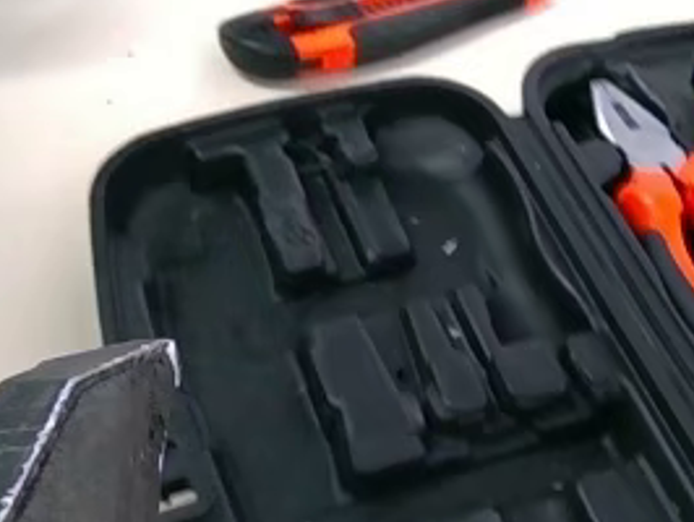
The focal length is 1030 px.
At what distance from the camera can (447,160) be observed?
1.149ft

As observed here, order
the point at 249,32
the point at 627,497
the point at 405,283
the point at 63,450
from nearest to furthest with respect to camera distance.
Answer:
the point at 63,450
the point at 627,497
the point at 405,283
the point at 249,32

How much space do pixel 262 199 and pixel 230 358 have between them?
0.05 meters

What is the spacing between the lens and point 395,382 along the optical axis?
0.945 ft

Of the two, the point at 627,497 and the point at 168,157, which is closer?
the point at 627,497

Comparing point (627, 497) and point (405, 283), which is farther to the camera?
point (405, 283)

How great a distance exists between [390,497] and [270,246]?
9.2 cm

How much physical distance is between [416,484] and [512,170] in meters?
0.11

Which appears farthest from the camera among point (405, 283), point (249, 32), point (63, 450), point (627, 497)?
point (249, 32)

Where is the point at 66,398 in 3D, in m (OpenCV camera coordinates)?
(-0.020, 0.010, 0.076)

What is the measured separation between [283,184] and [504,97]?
0.362 ft

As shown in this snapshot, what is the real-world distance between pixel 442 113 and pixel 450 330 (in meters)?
0.09

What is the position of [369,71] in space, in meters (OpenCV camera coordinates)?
(0.010, -0.073, 0.413)

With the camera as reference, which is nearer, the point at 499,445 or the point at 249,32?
the point at 499,445

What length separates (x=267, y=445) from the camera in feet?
0.95

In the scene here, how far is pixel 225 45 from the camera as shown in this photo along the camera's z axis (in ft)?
1.32

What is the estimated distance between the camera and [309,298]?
12.76 inches

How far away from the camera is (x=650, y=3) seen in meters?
0.44

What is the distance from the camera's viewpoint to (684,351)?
28.2cm

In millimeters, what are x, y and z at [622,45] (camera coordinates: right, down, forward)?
(99, -77, 375)

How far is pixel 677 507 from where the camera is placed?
0.857 feet

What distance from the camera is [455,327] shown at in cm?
30.2

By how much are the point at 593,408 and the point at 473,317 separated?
1.74 inches
